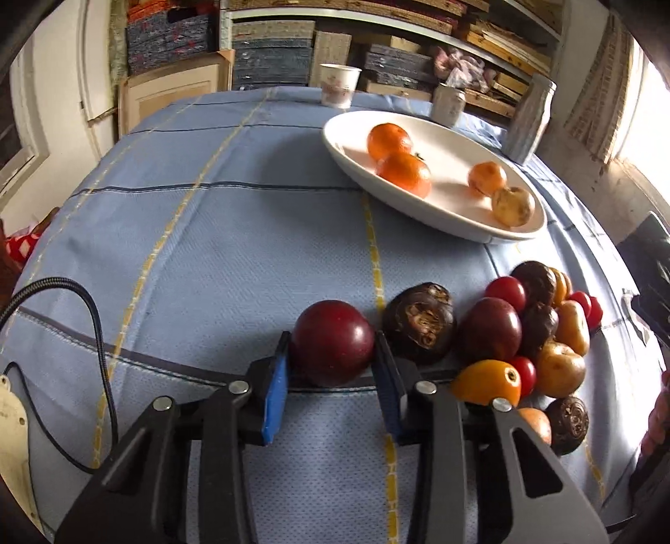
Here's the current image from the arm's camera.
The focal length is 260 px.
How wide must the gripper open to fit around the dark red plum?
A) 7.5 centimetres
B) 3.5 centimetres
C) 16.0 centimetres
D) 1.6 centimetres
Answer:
B
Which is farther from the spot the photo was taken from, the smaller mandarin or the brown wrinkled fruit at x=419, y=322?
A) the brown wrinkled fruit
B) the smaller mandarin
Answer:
B
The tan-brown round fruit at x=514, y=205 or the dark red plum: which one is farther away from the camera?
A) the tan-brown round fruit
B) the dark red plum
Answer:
A
